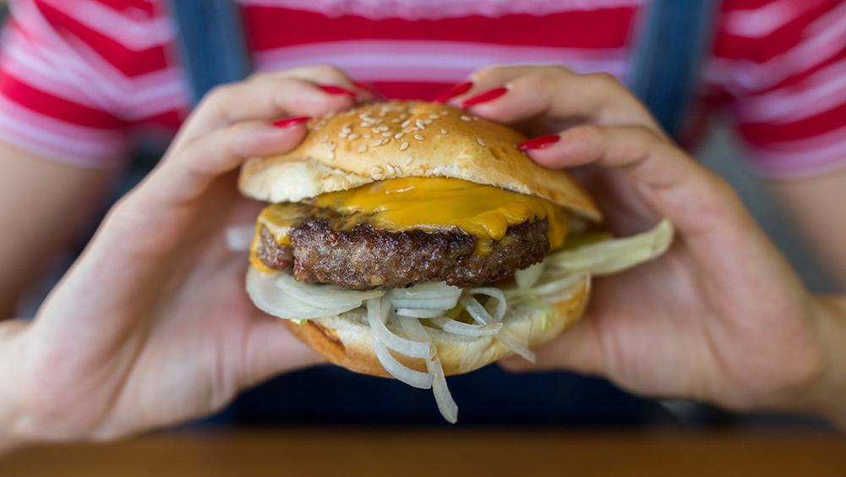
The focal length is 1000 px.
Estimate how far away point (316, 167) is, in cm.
32.0
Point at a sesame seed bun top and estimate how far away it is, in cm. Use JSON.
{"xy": [406, 156], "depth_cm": 30.8}
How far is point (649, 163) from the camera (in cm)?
32.0
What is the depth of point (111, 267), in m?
0.33
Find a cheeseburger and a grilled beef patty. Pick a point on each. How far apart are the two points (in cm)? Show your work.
Cheeseburger: at (425, 243), depth ≈ 30.7 cm
Grilled beef patty: at (396, 254), depth ≈ 30.8 cm
Offset across the image ≈ 0.9 cm
Depth offset = 30.8 − 30.7 = 0.1 cm
Straight-line distance = √(offset across the image² + depth offset²) = √(0.9² + 0.1²) = 0.9 cm
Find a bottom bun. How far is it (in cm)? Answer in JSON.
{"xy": [450, 348], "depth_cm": 31.2}
